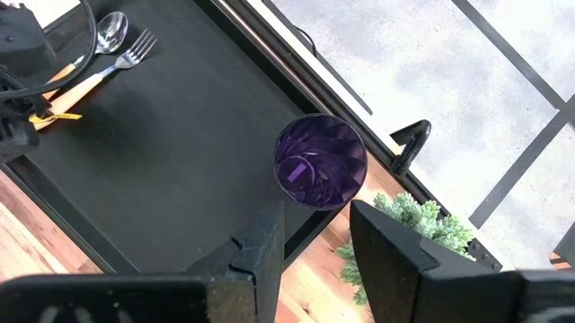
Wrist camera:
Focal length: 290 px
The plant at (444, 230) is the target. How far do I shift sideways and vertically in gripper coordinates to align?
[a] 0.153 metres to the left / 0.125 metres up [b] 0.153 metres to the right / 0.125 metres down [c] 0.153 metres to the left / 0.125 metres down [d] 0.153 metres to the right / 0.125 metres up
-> [b]
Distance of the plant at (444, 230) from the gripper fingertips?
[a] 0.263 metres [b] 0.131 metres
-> [a]
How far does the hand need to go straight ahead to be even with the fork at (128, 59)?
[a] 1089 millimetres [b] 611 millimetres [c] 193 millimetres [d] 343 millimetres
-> [d]
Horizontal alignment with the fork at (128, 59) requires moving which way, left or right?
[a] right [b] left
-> [b]
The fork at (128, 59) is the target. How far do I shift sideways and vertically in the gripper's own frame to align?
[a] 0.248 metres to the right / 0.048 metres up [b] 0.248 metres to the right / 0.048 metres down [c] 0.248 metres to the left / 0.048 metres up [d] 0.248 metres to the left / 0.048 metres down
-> [c]
